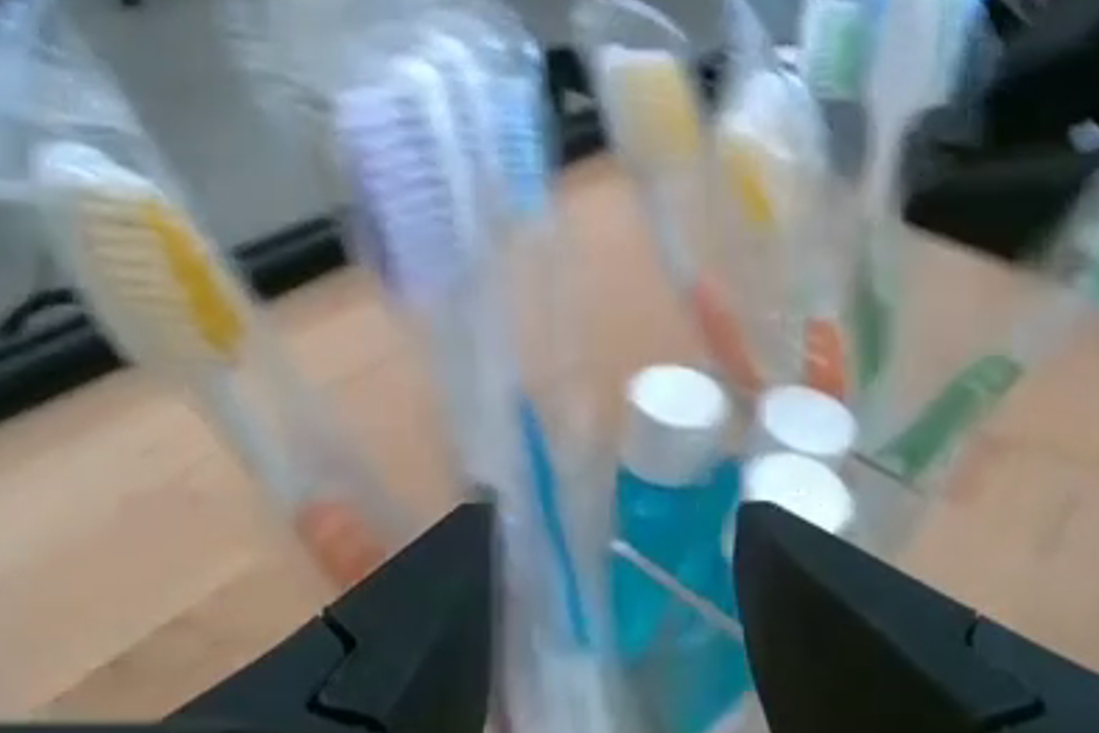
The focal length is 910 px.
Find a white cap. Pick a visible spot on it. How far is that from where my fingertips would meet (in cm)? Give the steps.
Where the fingertips would meet: pixel (611, 533), depth: about 11.0 cm
White cap: pixel (678, 412), depth: about 20.4 cm
Ahead = object depth - fingertip depth = 20.4 - 11.0 = 9.4 cm
Right of the fingertips: about 2.4 cm
Down from the fingertips: about -1.1 cm
Distance = sqrt(ahead^2 + right^2 + down^2) = sqrt(9.4^2 + 2.4^2 + (-1.1)^2) = 9.8 cm
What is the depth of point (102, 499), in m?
0.293
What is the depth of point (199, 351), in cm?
11.2
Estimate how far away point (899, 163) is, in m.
0.219
